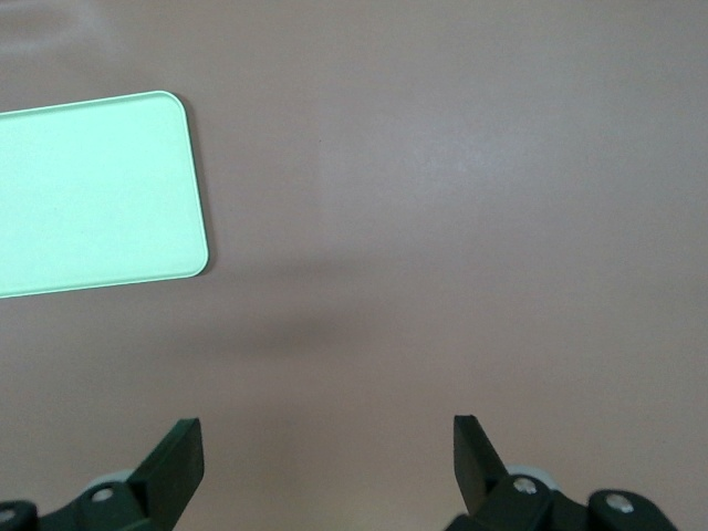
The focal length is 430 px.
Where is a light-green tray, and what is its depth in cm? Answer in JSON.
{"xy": [102, 210], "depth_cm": 62.8}
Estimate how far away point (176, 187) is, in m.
0.616
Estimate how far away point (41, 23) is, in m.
0.595
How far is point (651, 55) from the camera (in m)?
0.554
